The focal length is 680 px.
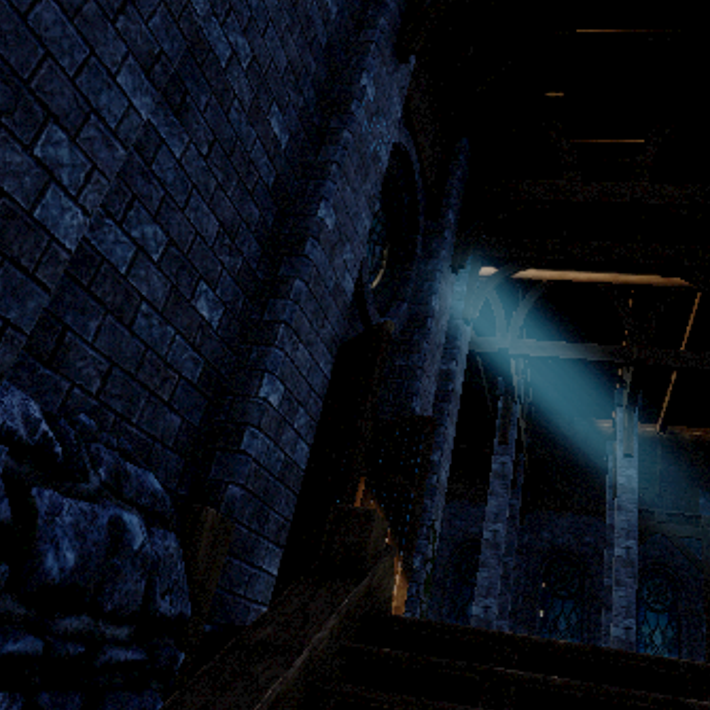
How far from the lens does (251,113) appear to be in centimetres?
464

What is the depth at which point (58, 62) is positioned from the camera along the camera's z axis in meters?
2.69

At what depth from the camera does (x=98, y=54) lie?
9.42ft

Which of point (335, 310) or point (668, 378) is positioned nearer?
point (335, 310)

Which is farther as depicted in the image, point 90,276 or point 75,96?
point 90,276

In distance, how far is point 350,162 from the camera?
568 centimetres

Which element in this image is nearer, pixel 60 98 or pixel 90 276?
pixel 60 98

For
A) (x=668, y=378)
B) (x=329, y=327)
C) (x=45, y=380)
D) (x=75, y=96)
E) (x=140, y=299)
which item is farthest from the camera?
(x=668, y=378)

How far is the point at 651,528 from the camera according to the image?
22.1 m

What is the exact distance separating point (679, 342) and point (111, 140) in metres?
17.3

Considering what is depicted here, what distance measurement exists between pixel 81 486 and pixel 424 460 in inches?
208

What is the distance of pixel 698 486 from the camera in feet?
73.4

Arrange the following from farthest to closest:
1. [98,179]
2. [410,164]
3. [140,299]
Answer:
[410,164] → [140,299] → [98,179]

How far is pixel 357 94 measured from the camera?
5768 millimetres

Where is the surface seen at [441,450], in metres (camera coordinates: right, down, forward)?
(1.38, 1.39, 10.42)

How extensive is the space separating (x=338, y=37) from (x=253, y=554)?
170 inches

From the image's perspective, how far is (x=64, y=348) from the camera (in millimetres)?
3355

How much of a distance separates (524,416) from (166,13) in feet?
63.0

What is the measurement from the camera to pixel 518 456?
20750 mm

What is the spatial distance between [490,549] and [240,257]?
1318 centimetres

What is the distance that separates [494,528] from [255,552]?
12.6m

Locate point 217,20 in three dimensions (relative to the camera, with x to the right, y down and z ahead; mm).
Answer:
(-834, -2080, 4133)

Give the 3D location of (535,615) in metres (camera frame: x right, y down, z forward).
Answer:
(5.89, 8.18, 22.17)
